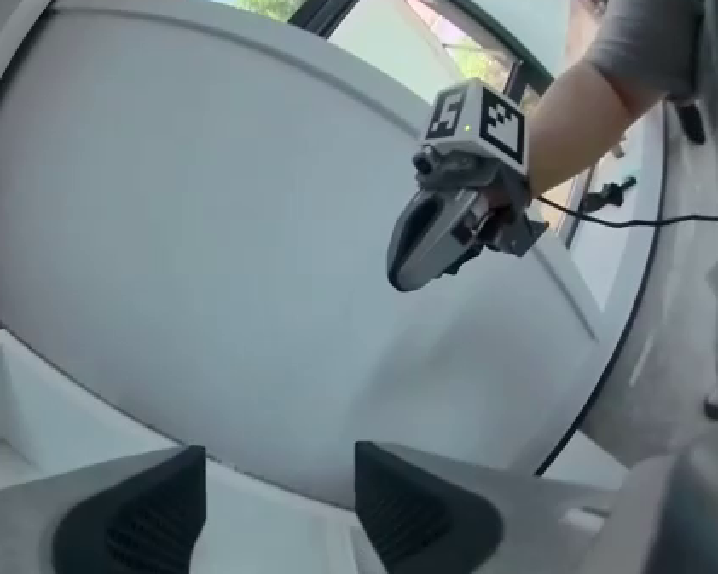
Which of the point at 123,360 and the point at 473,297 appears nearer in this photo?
the point at 123,360

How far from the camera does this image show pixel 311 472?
68.6cm

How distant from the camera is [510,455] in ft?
3.225

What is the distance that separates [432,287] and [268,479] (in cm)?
76.8

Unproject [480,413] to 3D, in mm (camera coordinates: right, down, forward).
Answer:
(456, 432, 865)

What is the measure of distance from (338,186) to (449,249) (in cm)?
45.0

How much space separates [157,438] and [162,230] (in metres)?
0.478

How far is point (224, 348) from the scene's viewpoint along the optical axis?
56.9 cm

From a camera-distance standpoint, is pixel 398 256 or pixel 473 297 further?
pixel 473 297

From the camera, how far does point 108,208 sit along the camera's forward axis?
17.24 inches

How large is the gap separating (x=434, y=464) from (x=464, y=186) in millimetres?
233

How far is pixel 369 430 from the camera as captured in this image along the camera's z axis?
0.730 meters

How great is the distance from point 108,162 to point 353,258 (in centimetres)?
67.5

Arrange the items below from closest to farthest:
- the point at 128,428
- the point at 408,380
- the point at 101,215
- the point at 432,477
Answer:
the point at 432,477 → the point at 128,428 → the point at 101,215 → the point at 408,380

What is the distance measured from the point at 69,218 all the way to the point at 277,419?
81.2 cm

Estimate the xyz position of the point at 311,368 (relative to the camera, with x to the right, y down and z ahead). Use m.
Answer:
(-0.120, 0.216, 0.648)

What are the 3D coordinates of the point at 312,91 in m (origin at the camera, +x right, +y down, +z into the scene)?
(-0.084, -0.486, 0.566)

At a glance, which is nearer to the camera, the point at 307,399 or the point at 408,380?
the point at 307,399

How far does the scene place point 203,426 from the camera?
0.564m

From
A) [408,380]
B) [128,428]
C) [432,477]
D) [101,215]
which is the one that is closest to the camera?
[432,477]

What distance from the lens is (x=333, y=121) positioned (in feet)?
1.935

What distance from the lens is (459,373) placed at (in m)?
0.802

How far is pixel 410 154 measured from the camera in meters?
0.655
